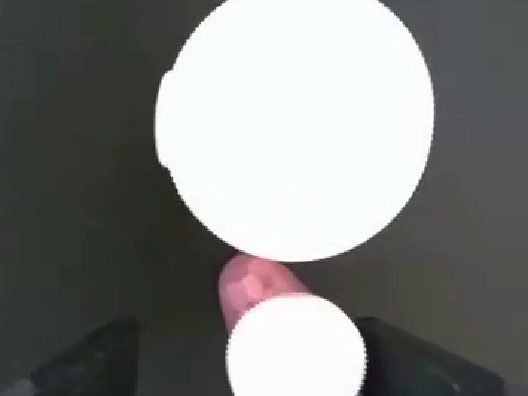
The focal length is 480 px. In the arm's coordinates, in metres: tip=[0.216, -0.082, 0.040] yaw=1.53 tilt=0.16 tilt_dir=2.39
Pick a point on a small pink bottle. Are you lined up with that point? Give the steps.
Small pink bottle: pixel (295, 358)
Spot straight below the gripper: (249, 335)
Offset right in the image ≈ 0.004 m
Offset up in the image ≈ 0.005 m (measured parallel to the ground, though from here the point appears below the landing spot)
Image right, in the arm's axes = (cos(yaw), sin(yaw)) = (cos(1.53), sin(1.53)) = (0.041, 0.999)
Image up, in the arm's axes = (-sin(yaw), cos(yaw)) = (-0.999, 0.041)
Move = offset right × image right + offset up × image up = 0.004 × (0.041, 0.999) + 0.005 × (-0.999, 0.041) = (-0.005, 0.004) m
Goal = tip + move = (0.216, -0.082) + (-0.005, 0.004) = (0.211, -0.078) m
Distance to move = √((-0.005)² + 0.004²) = 0.006 m
Lined up (within 0.02 m)? 0.006 < 0.02, so yes
